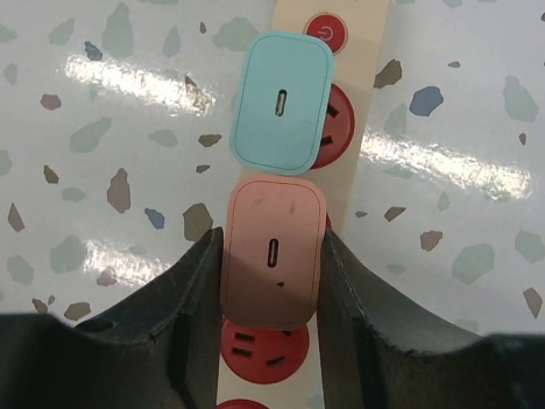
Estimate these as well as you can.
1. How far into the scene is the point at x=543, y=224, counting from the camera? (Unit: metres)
0.206 m
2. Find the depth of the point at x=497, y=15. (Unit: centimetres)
20.0 cm
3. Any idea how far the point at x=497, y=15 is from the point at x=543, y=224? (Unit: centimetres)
9.6 cm
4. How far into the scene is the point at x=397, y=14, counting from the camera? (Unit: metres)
0.204 m
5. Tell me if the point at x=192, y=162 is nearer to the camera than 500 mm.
Yes
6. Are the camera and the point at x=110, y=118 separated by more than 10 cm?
Yes
